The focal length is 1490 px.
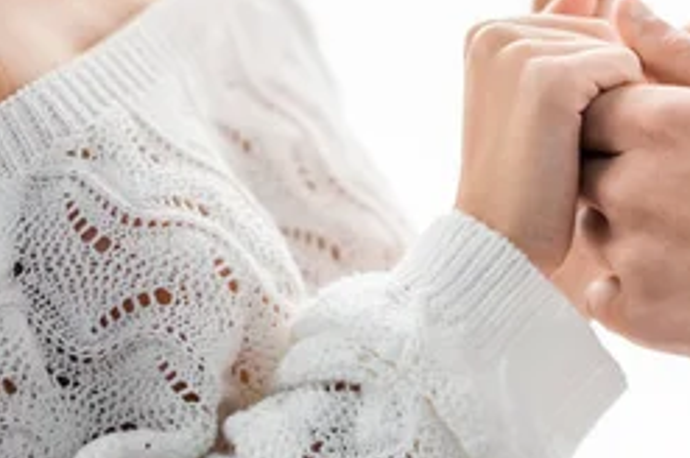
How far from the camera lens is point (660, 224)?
948 millimetres

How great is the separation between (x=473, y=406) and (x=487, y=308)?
0.21 ft

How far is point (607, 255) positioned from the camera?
101 cm

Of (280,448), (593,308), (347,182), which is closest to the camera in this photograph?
(280,448)

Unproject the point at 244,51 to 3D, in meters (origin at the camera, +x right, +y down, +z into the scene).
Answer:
(-0.08, -0.15, 1.26)

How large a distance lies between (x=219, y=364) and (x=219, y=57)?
358 mm

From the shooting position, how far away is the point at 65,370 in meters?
0.94

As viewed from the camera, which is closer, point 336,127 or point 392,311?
point 392,311

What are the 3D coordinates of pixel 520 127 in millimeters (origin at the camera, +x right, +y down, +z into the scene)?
(114, -66, 955)

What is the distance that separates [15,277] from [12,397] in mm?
77

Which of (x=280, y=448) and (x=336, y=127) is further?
(x=336, y=127)

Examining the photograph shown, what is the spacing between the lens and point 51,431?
36.4 inches

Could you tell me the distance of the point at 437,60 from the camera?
6.12ft

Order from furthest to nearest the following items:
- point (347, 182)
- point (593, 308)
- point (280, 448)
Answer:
point (347, 182) > point (593, 308) > point (280, 448)

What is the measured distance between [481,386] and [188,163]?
0.92ft

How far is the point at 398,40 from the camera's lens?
1.88 m

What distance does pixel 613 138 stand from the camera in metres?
0.97

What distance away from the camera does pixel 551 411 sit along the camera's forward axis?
0.92 metres

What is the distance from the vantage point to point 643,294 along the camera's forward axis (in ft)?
3.19

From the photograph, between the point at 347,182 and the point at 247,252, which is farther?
the point at 347,182

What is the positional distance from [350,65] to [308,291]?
0.78 metres

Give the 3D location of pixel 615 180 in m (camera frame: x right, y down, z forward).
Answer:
(0.18, -0.03, 0.97)

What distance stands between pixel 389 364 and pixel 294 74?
1.54 ft
